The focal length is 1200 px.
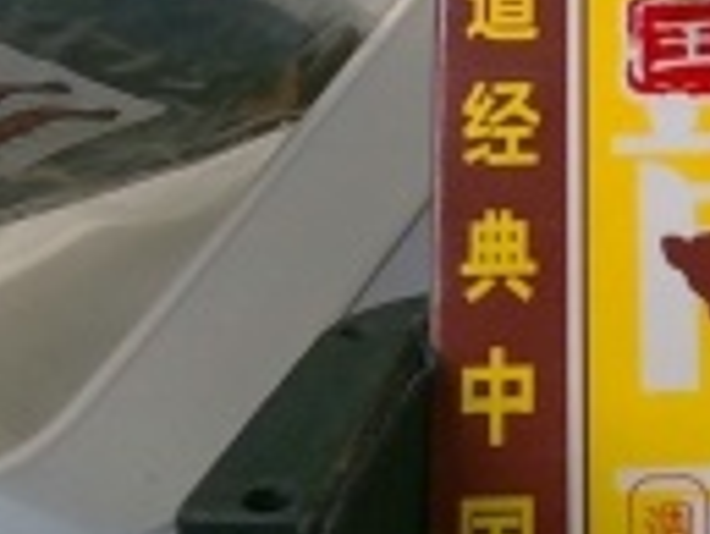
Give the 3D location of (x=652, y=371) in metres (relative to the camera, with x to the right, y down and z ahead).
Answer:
(0.020, 0.007, 0.079)

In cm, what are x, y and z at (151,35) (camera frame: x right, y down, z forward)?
(-3.2, -3.8, 21.7)

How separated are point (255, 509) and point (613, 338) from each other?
0.088ft

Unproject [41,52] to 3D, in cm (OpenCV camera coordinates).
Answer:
(-4.7, -3.4, 21.0)

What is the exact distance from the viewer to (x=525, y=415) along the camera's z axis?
8.1cm

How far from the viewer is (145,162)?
0.872 feet

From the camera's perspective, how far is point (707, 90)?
0.08 meters

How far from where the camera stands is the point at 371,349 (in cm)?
8.5

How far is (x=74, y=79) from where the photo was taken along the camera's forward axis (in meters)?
0.22

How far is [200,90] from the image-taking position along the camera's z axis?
0.24 meters

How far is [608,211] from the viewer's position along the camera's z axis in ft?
0.27

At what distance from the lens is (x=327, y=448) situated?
0.237ft

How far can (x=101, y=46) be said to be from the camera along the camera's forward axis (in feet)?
0.70
